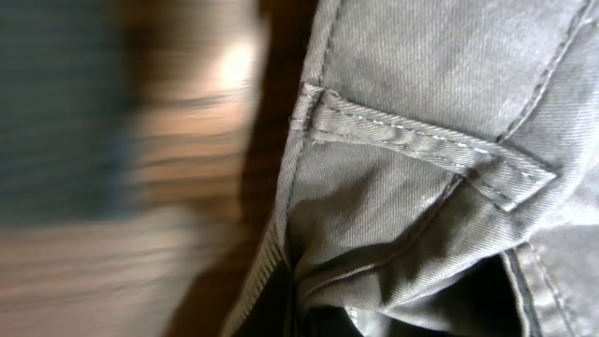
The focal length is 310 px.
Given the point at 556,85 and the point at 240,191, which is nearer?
the point at 556,85

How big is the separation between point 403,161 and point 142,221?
0.253ft

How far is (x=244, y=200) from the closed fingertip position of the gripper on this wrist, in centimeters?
2.9

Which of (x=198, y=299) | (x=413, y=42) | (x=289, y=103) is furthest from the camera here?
(x=198, y=299)

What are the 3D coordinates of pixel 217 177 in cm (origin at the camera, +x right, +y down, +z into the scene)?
(-2.5, 0.2, 9.3)

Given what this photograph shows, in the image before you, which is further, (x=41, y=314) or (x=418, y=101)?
(x=41, y=314)

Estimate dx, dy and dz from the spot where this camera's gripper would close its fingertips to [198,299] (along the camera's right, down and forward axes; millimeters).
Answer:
(-37, 14, 17)

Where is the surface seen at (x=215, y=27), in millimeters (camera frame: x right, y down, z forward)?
(-21, -35, 75)

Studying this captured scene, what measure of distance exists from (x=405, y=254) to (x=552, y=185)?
38 mm

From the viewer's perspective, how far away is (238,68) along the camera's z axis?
0.081 metres

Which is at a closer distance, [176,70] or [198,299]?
[176,70]

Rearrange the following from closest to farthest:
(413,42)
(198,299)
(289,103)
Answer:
(413,42), (289,103), (198,299)

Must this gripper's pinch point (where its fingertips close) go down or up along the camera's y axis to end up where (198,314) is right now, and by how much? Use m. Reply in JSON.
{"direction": "down", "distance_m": 0.021}

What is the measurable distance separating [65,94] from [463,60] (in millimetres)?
91

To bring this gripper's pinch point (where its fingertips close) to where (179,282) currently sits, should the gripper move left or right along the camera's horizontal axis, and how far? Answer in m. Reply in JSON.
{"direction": "left", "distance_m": 0.042}

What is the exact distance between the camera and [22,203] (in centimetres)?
7.9

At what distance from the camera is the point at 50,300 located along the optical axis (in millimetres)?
94

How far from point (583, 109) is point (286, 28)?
0.073 metres

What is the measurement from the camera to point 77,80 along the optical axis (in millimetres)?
71

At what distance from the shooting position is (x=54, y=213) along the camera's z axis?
8.3 cm

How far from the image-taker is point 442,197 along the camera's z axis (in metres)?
0.077

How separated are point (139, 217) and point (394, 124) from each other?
0.077m

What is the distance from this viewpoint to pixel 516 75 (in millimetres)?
67

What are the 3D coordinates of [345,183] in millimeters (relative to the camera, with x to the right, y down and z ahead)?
(11, 4, 76)

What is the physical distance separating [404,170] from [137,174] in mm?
72

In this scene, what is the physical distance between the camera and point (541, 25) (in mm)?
65

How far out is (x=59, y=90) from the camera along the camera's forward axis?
71 millimetres
